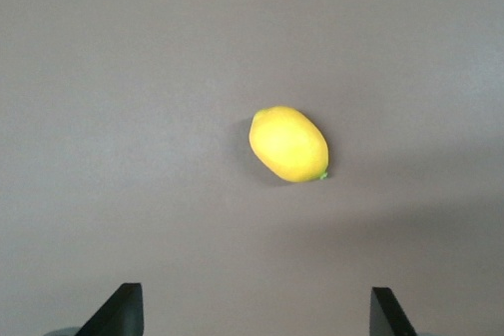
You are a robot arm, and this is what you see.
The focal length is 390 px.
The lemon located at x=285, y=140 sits 362 millimeters from the camera.
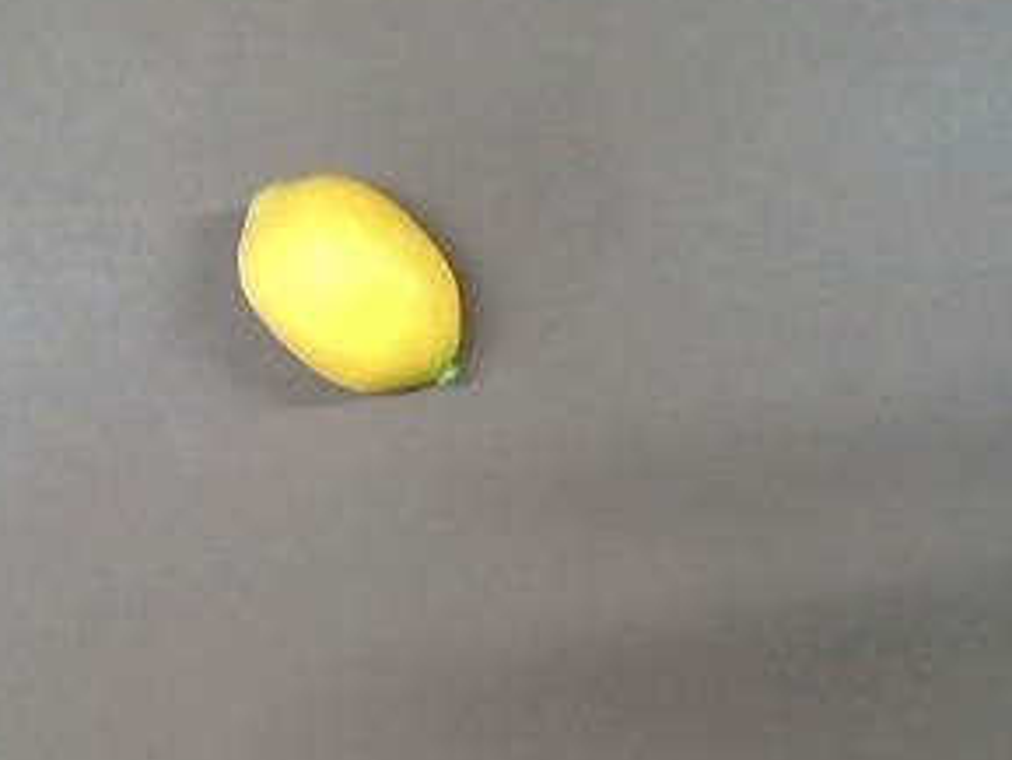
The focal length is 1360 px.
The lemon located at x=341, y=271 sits 454 millimeters from the camera.
